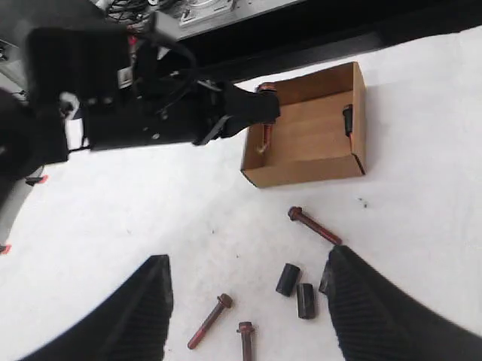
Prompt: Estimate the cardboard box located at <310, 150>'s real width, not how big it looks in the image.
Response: approx. 161 millimetres

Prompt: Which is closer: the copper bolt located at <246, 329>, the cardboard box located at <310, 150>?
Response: the copper bolt

